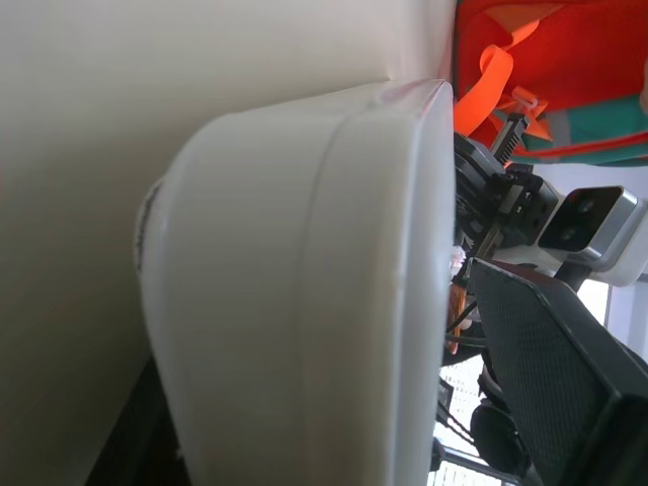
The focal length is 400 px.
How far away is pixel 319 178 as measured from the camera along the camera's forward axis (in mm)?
55

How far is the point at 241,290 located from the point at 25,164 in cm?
4.0

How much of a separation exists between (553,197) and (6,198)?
266mm

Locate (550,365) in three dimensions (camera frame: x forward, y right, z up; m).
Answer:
(0.067, 0.038, -0.020)

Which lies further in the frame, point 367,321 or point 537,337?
point 537,337

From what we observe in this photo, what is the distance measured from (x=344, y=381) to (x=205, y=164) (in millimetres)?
38

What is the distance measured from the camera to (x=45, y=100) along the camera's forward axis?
62mm

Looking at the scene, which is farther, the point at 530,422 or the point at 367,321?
the point at 530,422

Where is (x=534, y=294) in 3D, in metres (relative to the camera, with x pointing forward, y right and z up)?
(0.073, 0.039, -0.009)

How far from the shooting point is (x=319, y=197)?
0.05m

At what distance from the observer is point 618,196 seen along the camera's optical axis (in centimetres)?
19.9

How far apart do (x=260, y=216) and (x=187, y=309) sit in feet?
0.05

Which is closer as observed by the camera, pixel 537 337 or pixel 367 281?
pixel 367 281

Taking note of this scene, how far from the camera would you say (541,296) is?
72mm

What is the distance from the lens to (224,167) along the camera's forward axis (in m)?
0.06

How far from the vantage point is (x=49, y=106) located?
62 mm

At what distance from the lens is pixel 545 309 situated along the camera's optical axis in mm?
69

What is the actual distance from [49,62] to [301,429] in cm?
6.7

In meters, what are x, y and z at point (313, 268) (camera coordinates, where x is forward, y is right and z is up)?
(0.052, -0.001, -0.003)

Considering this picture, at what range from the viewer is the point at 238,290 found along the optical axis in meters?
0.05

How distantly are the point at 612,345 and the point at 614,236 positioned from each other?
0.605 ft
